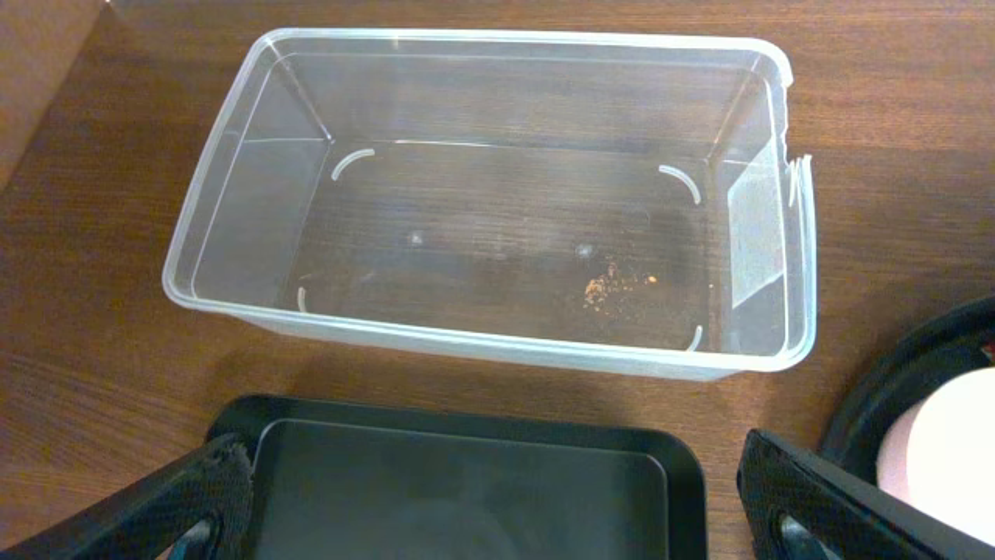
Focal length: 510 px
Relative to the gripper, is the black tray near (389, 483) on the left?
Yes
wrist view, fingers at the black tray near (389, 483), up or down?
Down
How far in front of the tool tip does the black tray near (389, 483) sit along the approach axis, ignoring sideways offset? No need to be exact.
0.14 metres
